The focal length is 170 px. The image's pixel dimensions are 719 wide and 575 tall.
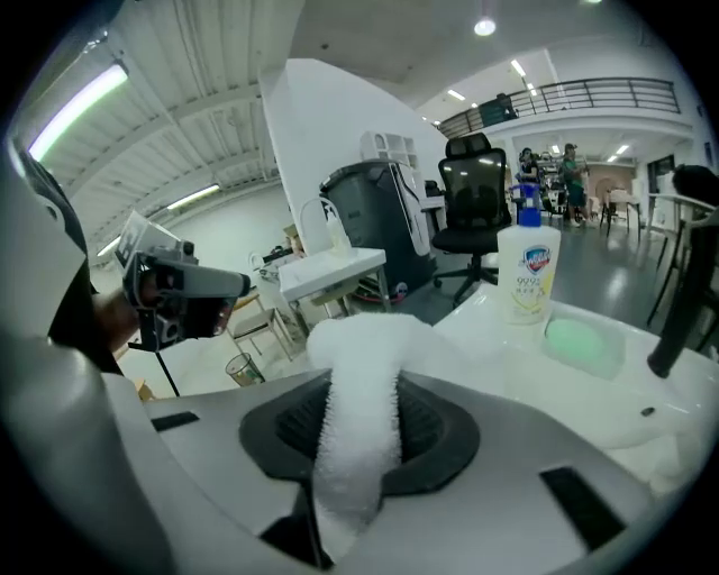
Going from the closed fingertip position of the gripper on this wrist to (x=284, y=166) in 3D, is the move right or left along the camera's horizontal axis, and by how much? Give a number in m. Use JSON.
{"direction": "left", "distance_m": 0.647}

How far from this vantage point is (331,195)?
1281 millimetres

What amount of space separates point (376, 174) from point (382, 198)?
17.2 cm

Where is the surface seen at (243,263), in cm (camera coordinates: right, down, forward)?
(-292.1, -54.1, 376.9)

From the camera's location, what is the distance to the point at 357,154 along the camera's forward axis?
7.118 feet

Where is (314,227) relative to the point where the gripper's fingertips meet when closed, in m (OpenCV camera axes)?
(-0.411, -0.585, 1.388)

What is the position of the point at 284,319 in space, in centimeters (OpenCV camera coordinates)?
(-75.3, 35.2, 161.6)

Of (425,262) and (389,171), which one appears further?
(425,262)

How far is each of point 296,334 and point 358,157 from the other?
2.556 metres

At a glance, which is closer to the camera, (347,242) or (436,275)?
(347,242)

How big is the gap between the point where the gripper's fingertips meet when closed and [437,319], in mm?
1028

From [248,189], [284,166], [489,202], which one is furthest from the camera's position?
[248,189]

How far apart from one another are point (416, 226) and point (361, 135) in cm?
210.7

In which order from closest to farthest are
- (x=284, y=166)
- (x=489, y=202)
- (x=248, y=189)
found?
(x=489, y=202) → (x=284, y=166) → (x=248, y=189)

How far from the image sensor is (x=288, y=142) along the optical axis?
119.0cm

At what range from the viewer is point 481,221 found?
39.98 inches

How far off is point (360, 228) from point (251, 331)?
117.0 centimetres

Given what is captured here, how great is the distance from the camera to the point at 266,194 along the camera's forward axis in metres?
3.696

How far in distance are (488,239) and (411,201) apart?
24.99 inches

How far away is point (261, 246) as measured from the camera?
391.1 cm

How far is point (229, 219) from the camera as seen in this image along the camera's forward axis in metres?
3.411

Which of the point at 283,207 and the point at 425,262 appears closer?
the point at 425,262

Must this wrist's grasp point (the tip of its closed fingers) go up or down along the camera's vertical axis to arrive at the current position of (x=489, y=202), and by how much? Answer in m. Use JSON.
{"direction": "up", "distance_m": 0.620}

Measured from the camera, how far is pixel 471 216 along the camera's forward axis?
105.8 centimetres

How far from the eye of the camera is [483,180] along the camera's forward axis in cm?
91.6

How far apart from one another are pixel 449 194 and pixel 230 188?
4.701m

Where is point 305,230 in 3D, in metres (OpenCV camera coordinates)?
(-0.492, -0.491, 1.460)
